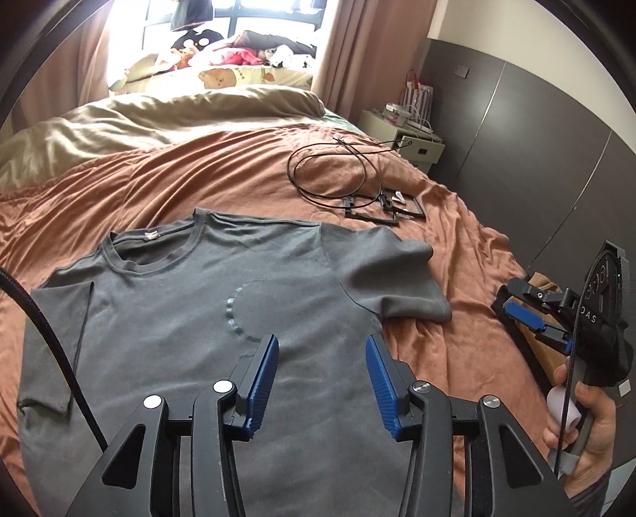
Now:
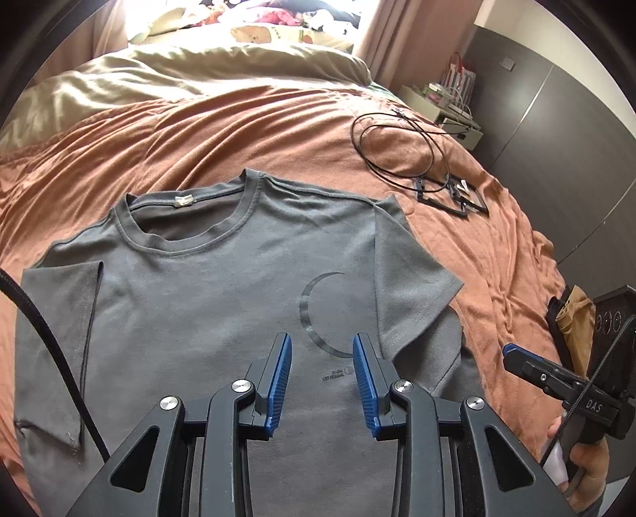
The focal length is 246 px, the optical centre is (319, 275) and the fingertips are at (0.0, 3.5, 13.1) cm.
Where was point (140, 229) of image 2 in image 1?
[120, 257]
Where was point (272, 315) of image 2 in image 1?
[207, 312]
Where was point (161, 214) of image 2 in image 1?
[135, 246]
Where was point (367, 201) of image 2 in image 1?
[295, 223]
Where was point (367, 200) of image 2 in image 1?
[294, 222]
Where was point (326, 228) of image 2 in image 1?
[255, 247]
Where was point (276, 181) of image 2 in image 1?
[219, 216]
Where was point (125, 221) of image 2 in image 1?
[110, 252]
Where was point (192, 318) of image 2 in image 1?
[153, 317]
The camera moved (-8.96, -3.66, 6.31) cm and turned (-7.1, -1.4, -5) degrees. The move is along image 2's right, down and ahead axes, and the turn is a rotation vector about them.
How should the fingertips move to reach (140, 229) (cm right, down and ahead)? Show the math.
In image 1: (120, 257)
Lens distortion: too large to triangulate
Depth ~ 22.3 cm
Right of the camera ~ -20.7 cm
Down from the camera ~ -5.4 cm
From the fingertips = (right, down, depth) - fingertips = (-20.7, -5.4, 22.3) - (0.0, 3.5, 13.1) = (-20.7, -8.9, 9.2) cm
Between the fingers? no
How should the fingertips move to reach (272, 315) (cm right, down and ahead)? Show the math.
In image 1: (207, 312)
Lens distortion: too large to triangulate
Depth ~ 21.4 cm
Right of the camera = (x - centre x) * depth / focal length = (272 - 319) * 21.4 / 246 = -4.1 cm
Down from the camera = (y - centre y) * depth / focal length = (315 - 275) * 21.4 / 246 = 3.5 cm
From the fingertips = (right, down, depth) - fingertips = (-4.1, 3.5, 21.4) - (0.0, 3.5, 13.1) = (-4.1, 0.0, 8.3) cm
Between the fingers? no
